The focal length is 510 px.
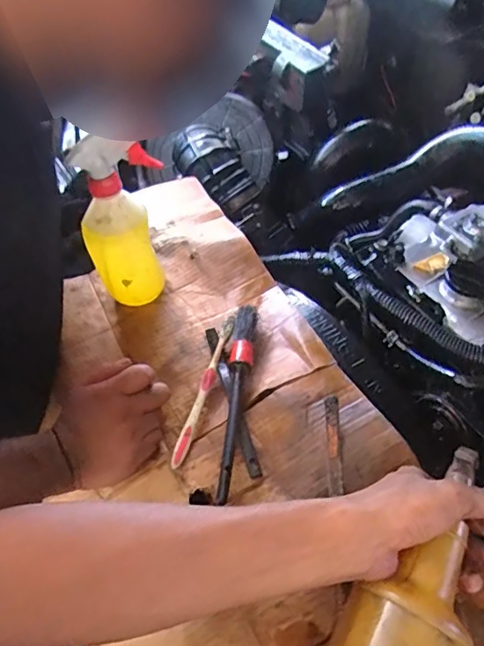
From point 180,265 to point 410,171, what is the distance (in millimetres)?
429

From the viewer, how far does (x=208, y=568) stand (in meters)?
0.326

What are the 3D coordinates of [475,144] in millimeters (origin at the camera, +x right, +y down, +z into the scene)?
(357, -272, 786)

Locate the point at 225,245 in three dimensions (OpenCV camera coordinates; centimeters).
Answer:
(-2.1, -9.9, 66.1)

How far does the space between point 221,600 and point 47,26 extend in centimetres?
52.9

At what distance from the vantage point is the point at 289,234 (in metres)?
0.810

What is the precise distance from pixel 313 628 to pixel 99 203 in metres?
0.429

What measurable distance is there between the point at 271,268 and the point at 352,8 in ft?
2.325

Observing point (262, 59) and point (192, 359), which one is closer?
point (192, 359)

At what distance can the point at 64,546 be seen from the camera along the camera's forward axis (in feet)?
0.987

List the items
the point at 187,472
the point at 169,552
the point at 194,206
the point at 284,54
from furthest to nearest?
the point at 284,54
the point at 194,206
the point at 187,472
the point at 169,552

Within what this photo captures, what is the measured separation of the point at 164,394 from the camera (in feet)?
1.693

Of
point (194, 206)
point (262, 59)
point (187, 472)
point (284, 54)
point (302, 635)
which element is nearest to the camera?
point (302, 635)

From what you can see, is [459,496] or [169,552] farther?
[459,496]

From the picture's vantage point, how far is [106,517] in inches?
12.57

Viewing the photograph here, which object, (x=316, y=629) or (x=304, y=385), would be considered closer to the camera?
(x=316, y=629)

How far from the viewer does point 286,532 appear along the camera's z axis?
342mm

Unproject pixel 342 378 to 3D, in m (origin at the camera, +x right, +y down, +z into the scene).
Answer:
(0.103, 0.056, 0.528)

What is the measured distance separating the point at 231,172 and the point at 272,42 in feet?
1.179

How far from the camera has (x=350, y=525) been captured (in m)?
0.351

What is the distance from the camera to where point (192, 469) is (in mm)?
489

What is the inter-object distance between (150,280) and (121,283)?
0.033 m

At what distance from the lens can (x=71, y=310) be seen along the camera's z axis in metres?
0.633
